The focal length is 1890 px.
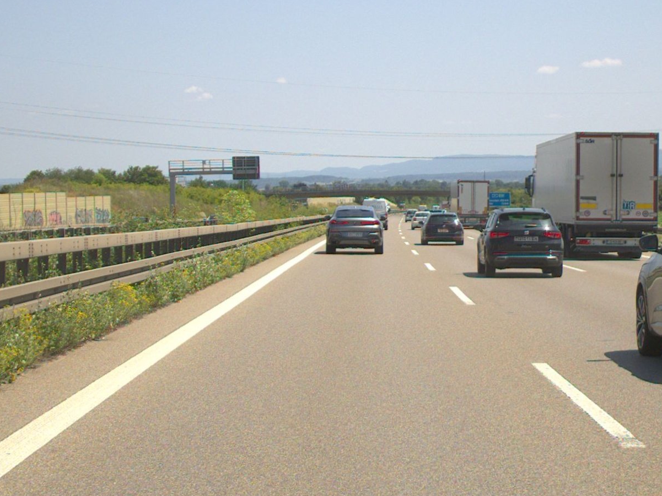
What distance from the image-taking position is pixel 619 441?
41.0 ft

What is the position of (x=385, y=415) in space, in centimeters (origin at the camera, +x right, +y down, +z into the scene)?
(40, 123, 1396)

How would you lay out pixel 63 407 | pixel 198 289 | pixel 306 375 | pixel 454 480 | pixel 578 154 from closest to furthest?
pixel 454 480, pixel 63 407, pixel 306 375, pixel 198 289, pixel 578 154

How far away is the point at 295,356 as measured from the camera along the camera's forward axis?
63.8ft

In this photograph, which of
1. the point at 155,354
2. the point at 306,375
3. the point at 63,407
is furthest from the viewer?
the point at 155,354

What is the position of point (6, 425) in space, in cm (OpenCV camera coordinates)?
(-225, 123, 1321)

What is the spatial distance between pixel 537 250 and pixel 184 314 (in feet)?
52.1

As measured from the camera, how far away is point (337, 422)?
13503 mm

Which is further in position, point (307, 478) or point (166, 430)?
point (166, 430)

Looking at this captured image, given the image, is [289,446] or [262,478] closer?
[262,478]

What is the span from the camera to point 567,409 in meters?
14.4

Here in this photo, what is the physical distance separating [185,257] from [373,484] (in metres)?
22.0

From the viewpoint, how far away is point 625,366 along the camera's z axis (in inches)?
725

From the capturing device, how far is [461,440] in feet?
40.6

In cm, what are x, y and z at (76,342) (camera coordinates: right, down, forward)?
(-256, 95, 1913)

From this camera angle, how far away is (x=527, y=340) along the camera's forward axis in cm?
2187

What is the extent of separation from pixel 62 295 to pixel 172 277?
8174 mm

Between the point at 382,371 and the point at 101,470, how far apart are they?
709 centimetres

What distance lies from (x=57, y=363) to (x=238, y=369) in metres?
1.78

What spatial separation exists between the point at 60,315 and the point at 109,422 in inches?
236

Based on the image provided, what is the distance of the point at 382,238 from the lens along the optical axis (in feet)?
207

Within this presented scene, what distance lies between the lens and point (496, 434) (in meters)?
12.8

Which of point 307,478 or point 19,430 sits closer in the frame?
point 307,478
